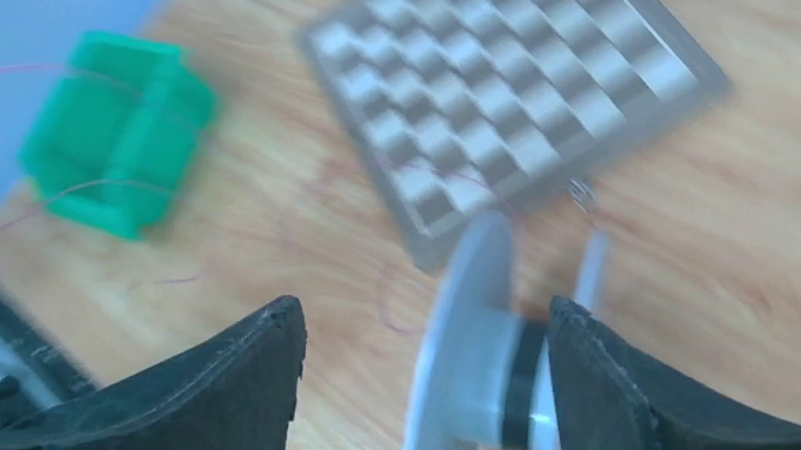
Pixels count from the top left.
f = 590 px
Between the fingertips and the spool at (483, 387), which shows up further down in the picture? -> The spool at (483, 387).
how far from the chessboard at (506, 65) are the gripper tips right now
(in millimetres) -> 402 millimeters.
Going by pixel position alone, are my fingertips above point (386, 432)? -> Yes.
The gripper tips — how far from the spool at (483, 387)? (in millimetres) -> 190 millimeters.
